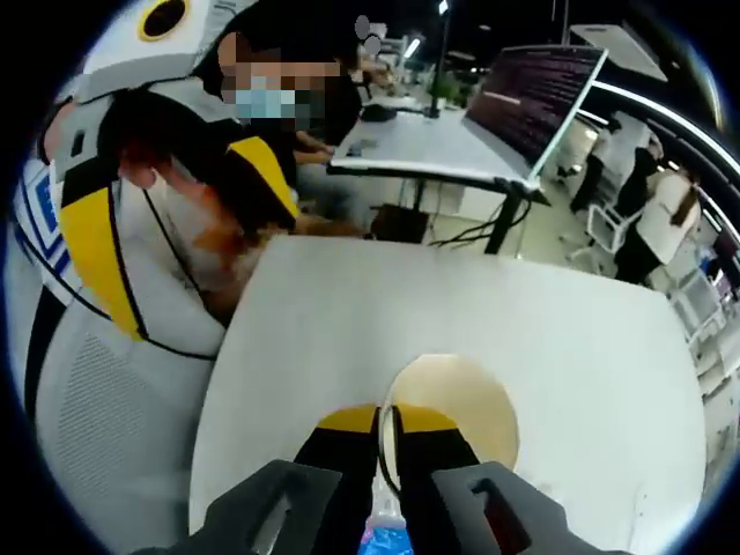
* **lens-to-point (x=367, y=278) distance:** 31.6cm.
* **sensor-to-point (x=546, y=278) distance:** 35.6cm.
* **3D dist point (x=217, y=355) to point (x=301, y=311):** 11.8cm.
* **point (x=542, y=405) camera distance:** 21.3cm.
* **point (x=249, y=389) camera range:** 20.4cm.
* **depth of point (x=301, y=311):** 27.2cm.
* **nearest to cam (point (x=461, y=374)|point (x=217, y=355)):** Point (x=461, y=374).
